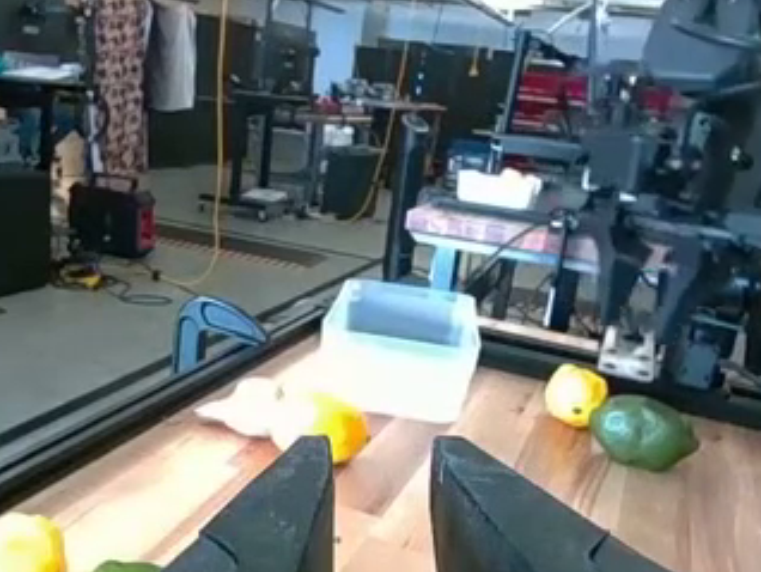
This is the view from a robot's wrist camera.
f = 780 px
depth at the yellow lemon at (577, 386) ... 63 cm.
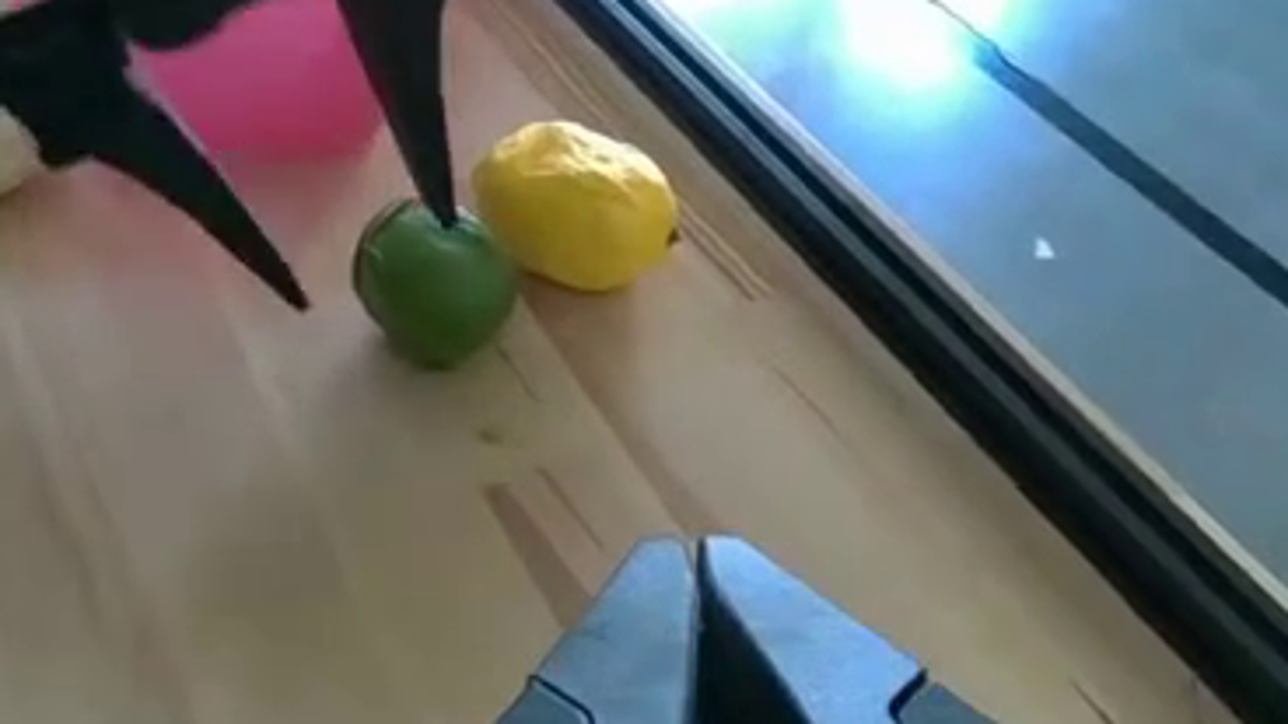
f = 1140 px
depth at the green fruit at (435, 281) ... 33 cm.
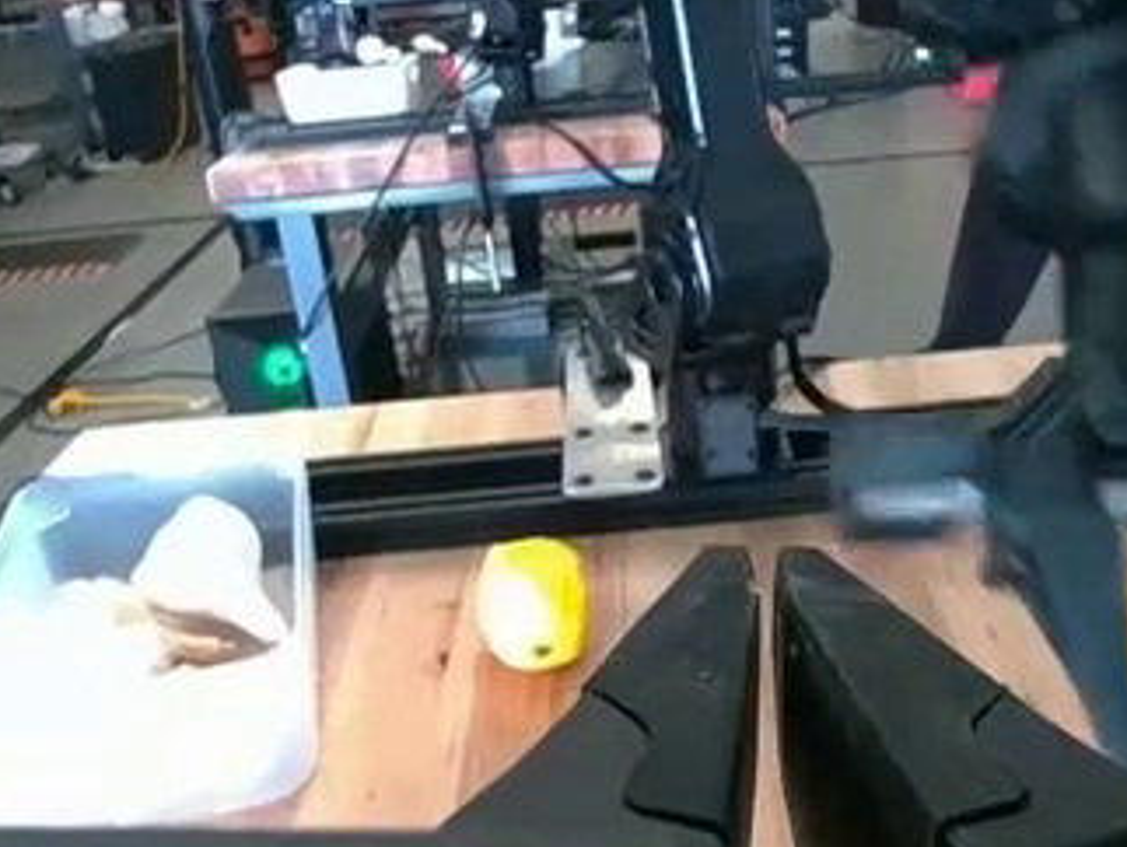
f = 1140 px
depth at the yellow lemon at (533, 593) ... 45 cm.
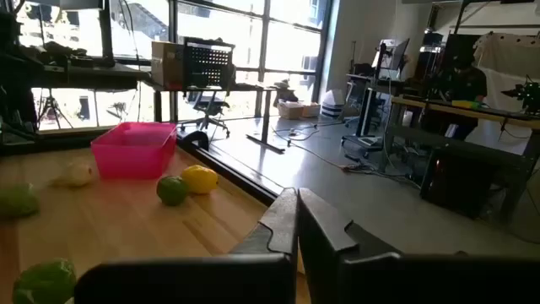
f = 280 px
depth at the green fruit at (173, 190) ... 43 cm.
